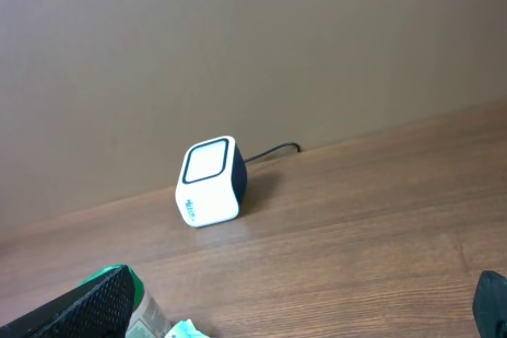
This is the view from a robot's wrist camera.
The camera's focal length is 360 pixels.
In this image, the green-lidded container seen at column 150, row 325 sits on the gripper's left.
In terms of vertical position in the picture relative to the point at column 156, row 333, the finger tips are further up.
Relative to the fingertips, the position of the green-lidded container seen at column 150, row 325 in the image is lower.
